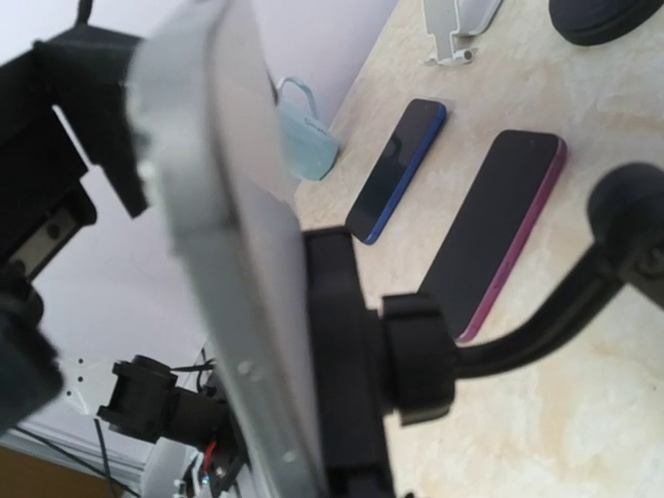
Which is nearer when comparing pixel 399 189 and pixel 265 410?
pixel 265 410

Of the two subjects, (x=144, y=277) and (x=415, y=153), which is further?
(x=144, y=277)

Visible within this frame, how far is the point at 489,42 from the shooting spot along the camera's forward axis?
0.45 m

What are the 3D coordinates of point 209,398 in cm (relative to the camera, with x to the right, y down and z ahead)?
(-13.8, 17.5, 59.8)

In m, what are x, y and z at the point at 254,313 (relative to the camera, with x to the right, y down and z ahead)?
(-0.008, 0.007, 0.056)

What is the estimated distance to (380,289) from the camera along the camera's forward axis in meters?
0.44

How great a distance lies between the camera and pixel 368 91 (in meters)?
0.66

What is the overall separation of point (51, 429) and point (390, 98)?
0.71 meters

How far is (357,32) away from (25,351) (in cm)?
77.3

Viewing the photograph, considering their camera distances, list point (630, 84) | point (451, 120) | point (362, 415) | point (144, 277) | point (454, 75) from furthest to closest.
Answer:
point (144, 277)
point (454, 75)
point (451, 120)
point (630, 84)
point (362, 415)

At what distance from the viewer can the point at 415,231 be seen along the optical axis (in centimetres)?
43.1

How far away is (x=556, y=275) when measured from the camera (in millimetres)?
284

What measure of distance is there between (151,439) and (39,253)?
441mm

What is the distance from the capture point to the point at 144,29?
2.157 feet

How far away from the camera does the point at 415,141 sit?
0.47 meters

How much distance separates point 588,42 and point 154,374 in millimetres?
506

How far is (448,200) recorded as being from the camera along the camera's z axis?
1.336 ft

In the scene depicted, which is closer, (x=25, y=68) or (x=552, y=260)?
(x=25, y=68)

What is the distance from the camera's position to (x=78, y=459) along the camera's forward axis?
71.1cm

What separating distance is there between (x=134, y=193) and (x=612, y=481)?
0.23 metres

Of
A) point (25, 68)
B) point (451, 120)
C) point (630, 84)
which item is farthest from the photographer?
point (451, 120)

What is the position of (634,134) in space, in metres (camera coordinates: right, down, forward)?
(0.175, -0.065, 0.272)

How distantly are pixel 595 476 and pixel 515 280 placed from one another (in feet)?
0.42
